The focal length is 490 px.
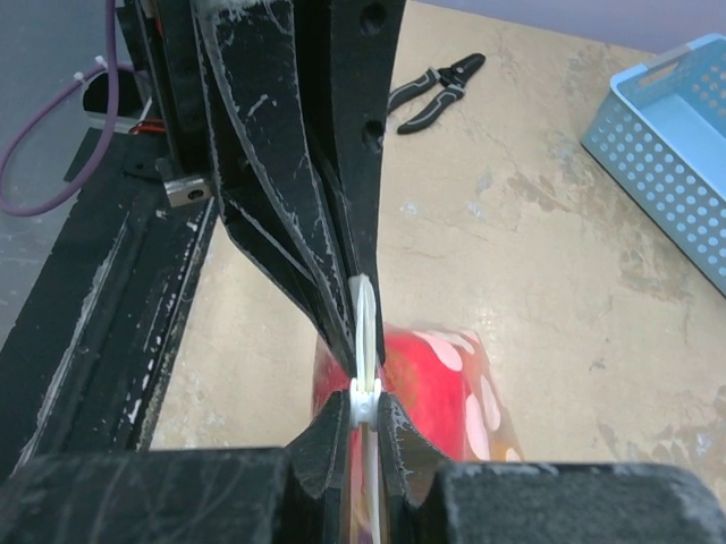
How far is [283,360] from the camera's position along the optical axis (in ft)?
1.351

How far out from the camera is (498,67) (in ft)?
2.024

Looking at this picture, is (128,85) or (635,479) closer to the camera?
(635,479)

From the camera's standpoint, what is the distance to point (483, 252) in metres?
0.487

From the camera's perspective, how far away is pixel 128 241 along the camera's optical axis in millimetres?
436

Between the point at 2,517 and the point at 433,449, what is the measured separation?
73mm

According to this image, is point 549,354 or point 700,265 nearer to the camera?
point 549,354

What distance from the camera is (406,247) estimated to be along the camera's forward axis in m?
0.478

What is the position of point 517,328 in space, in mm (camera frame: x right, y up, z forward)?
(144, -52, 454)

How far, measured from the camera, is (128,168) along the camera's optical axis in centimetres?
46.4

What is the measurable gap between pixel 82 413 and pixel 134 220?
0.559 feet

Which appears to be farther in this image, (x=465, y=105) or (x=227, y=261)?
(x=465, y=105)

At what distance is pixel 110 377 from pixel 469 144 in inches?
16.59

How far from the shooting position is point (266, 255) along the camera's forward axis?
0.183m

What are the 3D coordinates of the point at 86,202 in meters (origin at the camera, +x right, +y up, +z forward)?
(-0.248, 0.063, 0.445)

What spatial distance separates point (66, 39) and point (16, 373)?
36.7cm

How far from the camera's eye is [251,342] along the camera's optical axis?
41.5 centimetres
